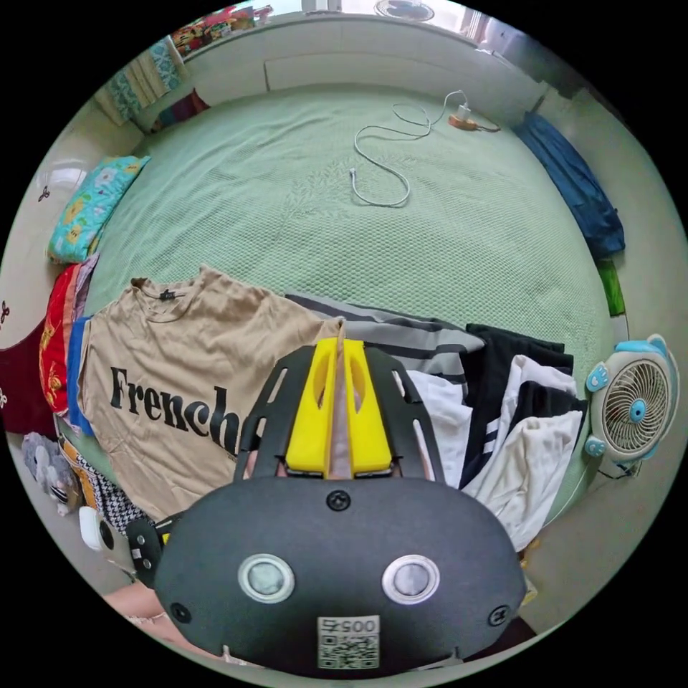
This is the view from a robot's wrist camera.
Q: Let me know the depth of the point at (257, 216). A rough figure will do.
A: 28 centimetres
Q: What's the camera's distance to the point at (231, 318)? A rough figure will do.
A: 25 centimetres
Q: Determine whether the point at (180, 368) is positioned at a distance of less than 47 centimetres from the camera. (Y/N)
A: Y
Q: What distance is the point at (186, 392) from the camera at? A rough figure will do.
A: 25 centimetres
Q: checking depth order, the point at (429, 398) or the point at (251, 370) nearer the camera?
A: the point at (429, 398)
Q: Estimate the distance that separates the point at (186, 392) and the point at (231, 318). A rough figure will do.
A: 15 centimetres
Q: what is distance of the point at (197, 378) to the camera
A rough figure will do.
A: 25 centimetres
